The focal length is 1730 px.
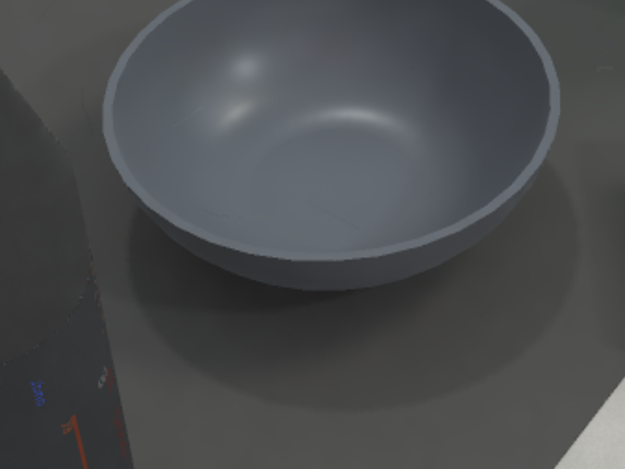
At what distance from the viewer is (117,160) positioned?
1.681 feet

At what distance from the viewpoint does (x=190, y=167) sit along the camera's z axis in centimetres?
55.6

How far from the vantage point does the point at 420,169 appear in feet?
1.84

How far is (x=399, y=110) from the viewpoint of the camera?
0.58 meters
